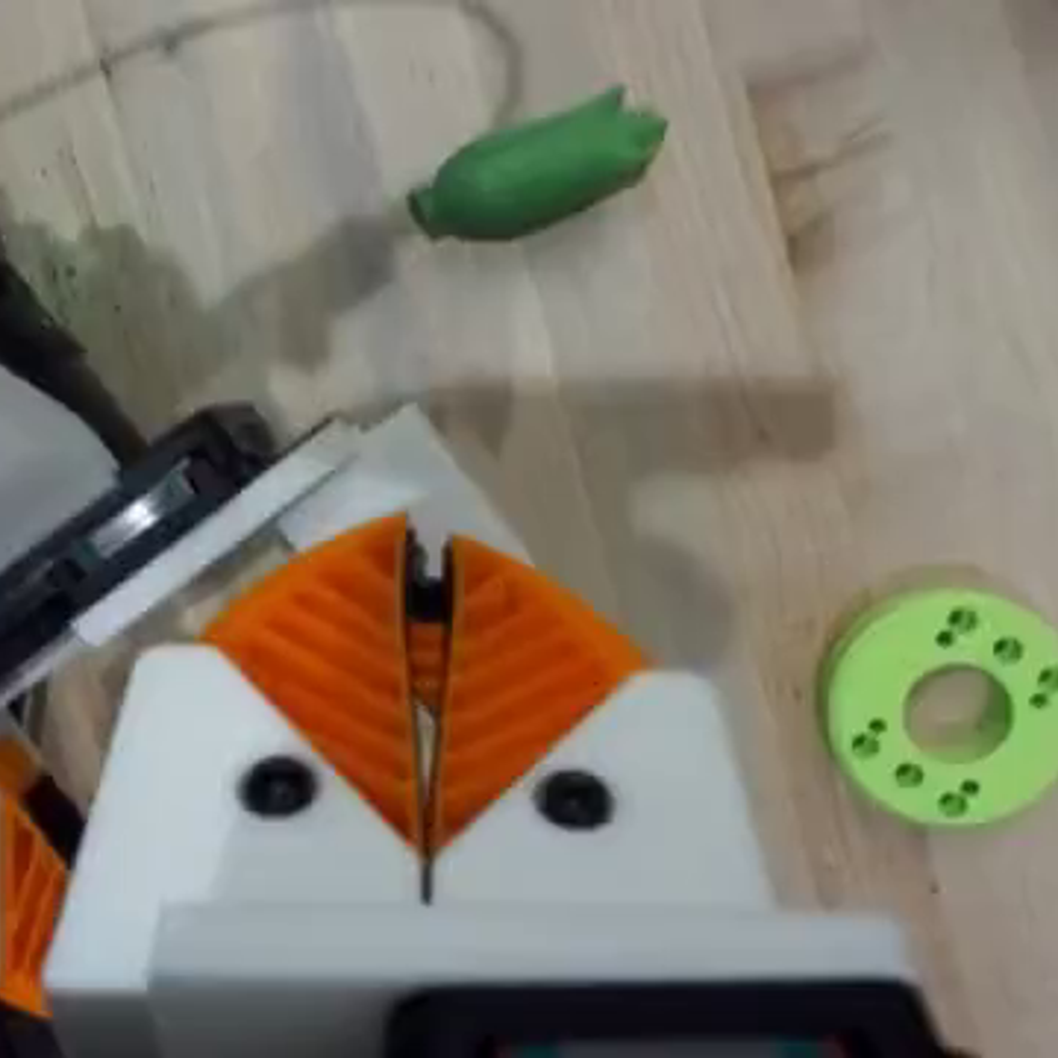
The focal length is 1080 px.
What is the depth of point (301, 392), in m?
0.417
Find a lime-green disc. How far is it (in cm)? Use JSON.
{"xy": [933, 630], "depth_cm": 38.4}
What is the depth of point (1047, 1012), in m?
0.415
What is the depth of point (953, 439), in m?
0.395
